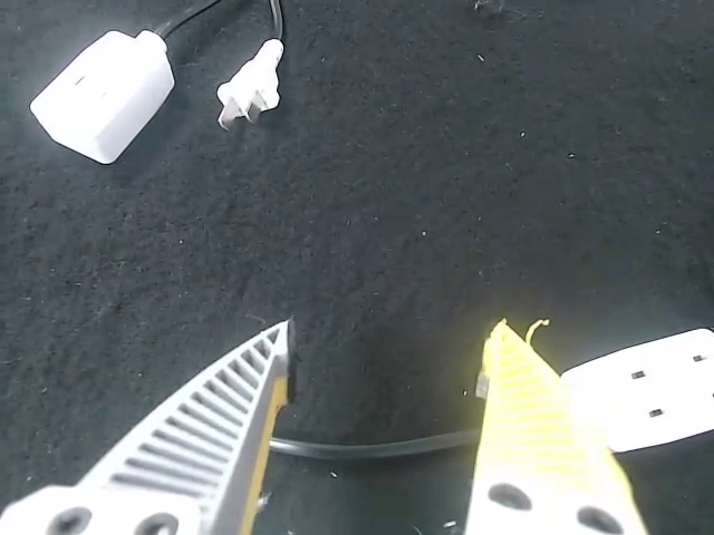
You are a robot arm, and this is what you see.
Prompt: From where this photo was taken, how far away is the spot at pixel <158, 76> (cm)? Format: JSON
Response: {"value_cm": 20.4}

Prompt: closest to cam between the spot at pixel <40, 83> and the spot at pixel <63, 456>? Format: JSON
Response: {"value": "spot at pixel <63, 456>"}

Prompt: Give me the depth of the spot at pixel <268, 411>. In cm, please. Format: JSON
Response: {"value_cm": 10.6}

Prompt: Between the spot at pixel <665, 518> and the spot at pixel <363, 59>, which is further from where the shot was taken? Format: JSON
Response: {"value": "spot at pixel <363, 59>"}

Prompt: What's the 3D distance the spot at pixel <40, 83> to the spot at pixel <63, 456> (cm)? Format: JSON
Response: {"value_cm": 15.5}

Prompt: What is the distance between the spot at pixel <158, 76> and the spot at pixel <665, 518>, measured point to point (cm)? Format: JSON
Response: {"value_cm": 23.9}

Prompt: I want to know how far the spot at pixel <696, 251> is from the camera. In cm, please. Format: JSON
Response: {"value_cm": 20.4}

